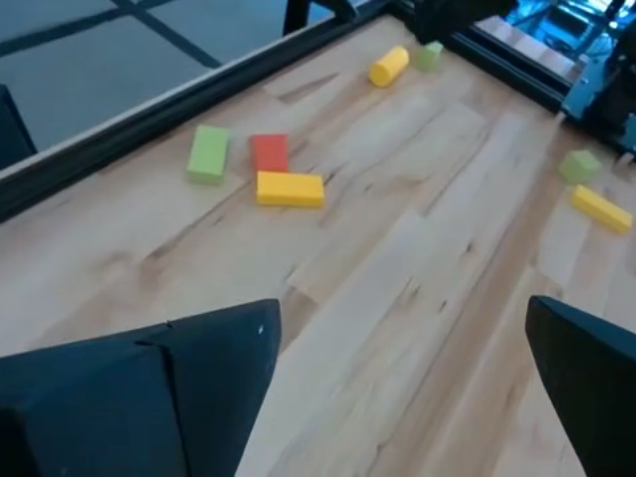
In the photo, does the red block at column 269, row 145 need to be moved right or left to come in line with the stationary gripper?
A: left
B: right
B
The camera is staying still. Which way should the green block at column 207, row 160 move so it's centred from side to side in the photo?
A: left
B: right
B
Would advancing the gripper 60 centimeters along its pointing direction carry the fingertips beyond the point level with the green block at column 207, row 160?
A: Yes
B: No
A
